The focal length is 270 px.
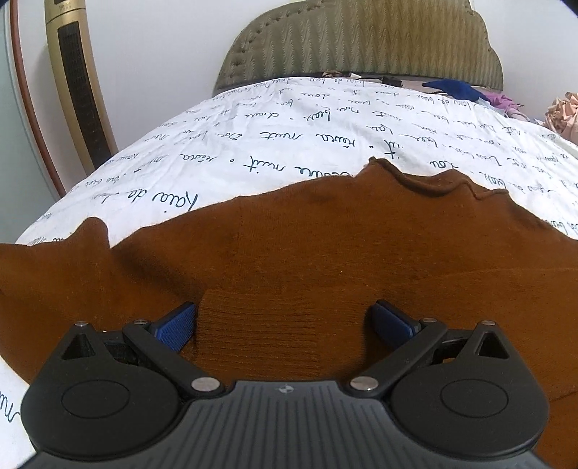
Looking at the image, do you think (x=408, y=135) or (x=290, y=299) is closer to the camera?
(x=290, y=299)

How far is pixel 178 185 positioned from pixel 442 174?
0.775 feet

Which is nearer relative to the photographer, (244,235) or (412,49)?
(244,235)

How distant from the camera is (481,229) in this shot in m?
0.171

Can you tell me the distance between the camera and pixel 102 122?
1.989ft

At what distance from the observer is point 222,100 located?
0.479 metres

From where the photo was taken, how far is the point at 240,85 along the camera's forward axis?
87.0 centimetres

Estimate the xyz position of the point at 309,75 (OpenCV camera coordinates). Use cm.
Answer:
(9.6, -64.7, 92.6)

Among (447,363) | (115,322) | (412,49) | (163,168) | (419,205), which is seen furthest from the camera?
(412,49)

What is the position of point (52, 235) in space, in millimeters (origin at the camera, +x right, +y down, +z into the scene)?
(-203, -4, 171)

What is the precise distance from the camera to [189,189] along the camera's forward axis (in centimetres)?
20.8

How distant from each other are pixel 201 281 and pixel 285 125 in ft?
0.751

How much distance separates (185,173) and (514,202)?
0.320 metres

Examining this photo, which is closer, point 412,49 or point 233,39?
point 233,39

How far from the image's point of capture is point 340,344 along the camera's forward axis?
0.378 ft

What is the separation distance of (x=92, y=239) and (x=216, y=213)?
8.8 centimetres

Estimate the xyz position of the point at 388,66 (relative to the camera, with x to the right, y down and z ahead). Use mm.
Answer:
(482, -803, 1005)

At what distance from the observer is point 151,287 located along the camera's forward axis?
14.0cm

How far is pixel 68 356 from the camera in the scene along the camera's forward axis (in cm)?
6.3

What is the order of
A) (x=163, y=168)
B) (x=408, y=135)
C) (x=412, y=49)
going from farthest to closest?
(x=412, y=49) → (x=408, y=135) → (x=163, y=168)

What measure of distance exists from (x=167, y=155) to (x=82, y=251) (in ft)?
0.508

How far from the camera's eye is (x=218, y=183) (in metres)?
0.214

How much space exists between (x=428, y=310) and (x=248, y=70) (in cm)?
98.6
